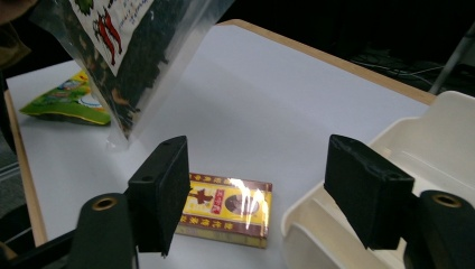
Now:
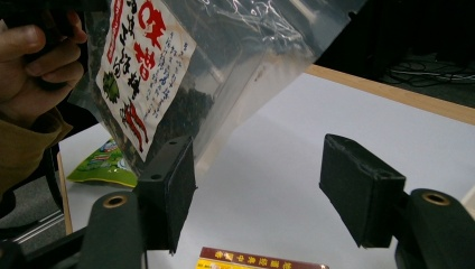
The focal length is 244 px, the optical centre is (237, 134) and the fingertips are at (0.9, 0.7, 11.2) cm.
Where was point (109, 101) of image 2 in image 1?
[80, 14]
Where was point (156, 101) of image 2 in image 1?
[134, 6]
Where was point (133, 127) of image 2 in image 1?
[107, 39]
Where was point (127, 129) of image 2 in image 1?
[99, 43]
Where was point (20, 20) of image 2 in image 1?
out of view
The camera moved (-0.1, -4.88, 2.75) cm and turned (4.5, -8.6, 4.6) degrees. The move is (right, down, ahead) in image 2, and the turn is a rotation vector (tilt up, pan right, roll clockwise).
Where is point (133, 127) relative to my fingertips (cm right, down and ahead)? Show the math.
Same point in image 1: (107, 39)
Lens distortion: small
Without the rotation = (107, 39) rotated by (-4.5, 8.6, -4.6) degrees = (148, 74)
Parallax in y = 74 - 127 = -53 px
Pixels from centre = 74 - 134 = -60 px
Depth = (focal length * move down - pixels from centre * move ahead) / parallax = (244 * (-4.88) - (-60) * 2.75) / (-53) = (-1190.72 - (-165)) / (-53) = -1025.72 / (-53) = 19.4 cm
Right of the camera = (x - centre x) * depth / focal length = (133 - 237) * 19.4 / 244 = -8.3 cm
Down from the camera = (y - centre y) * depth / focal length = (127 - 134) * 19.4 / 244 = -0.6 cm
From the fingertips = (right, down, depth) - fingertips = (-8.3, -0.6, 19.4) - (0.9, 0.7, 11.2) = (-9.2, -1.3, 8.2) cm
Between the fingers? no
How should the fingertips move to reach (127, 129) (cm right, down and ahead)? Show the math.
Same point in image 1: (99, 43)
Lens distortion: small
Without the rotation = (99, 43) rotated by (-4.5, 8.6, -4.6) degrees = (141, 79)
Parallax in y = 79 - 129 = -50 px
Pixels from centre = 79 - 134 = -55 px
Depth = (focal length * move down - pixels from centre * move ahead) / parallax = (244 * (-4.88) - (-55) * 2.75) / (-50) = (-1190.72 - (-151.25)) / (-50) = -1039.47 / (-50) = 20.8 cm
Right of the camera = (x - centre x) * depth / focal length = (127 - 237) * 20.8 / 244 = -9.4 cm
Down from the camera = (y - centre y) * depth / focal length = (129 - 134) * 20.8 / 244 = -0.4 cm
From the fingertips = (right, down, depth) - fingertips = (-9.4, -0.4, 20.8) - (0.9, 0.7, 11.2) = (-10.3, -1.1, 9.6) cm
Between the fingers? no
